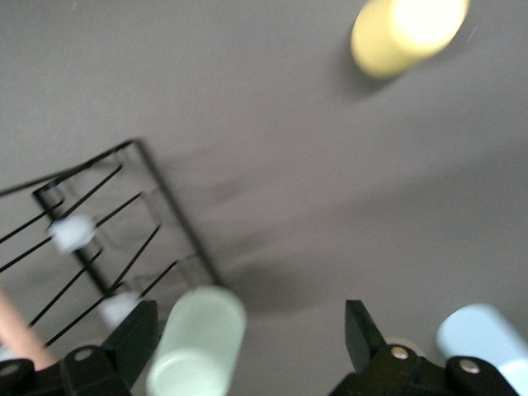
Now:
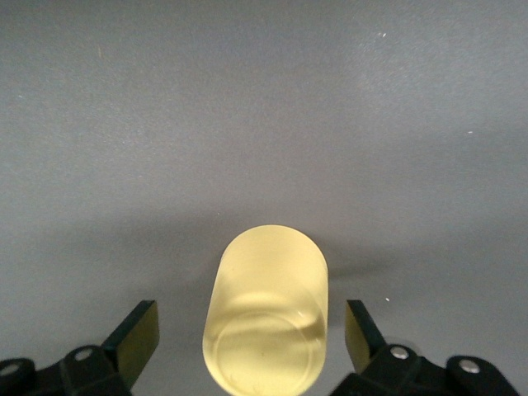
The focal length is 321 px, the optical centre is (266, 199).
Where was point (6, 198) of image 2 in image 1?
[193, 11]
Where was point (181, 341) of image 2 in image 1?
[327, 102]
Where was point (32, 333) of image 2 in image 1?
[220, 118]
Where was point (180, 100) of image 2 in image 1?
out of view
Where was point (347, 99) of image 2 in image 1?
out of view
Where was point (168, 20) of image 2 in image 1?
out of view
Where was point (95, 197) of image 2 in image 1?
out of view
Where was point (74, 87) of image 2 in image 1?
out of view
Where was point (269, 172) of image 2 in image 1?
out of view
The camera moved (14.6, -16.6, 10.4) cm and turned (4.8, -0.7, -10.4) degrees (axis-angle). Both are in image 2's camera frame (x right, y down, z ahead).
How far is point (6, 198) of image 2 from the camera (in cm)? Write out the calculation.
Match in image 1: (193, 11)
Lens distortion: small
Corrected for the turn = (193, 11) rotated by (-4.8, 0.7, 10.4) degrees = (231, 37)
Disparity in x = 231 - 6 = 225 px
Pixels from centre = 231 - 266 = -35 px
Depth = (focal length * move right - pixels from centre * move ahead) / disparity = (321 * 14.6 - (-35) * 10.4) / 225 = (4686.6 - (-364)) / 225 = 5050.6 / 225 = 22.4 cm
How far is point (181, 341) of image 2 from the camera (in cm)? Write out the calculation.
Match in image 1: (327, 102)
Lens distortion: small
Corrected for the turn = (327, 102) rotated by (-4.8, 0.7, 10.4) degrees = (344, 143)
Disparity in y = 143 - 341 = -198 px
Pixels from centre = 143 - 199 = -56 px
Depth = (focal length * move down - pixels from centre * move ahead) / disparity = (321 * (-16.6) - (-56) * 10.4) / (-198) = (-5328.6 - (-582.4)) / (-198) = -4746.2 / (-198) = 24.0 cm
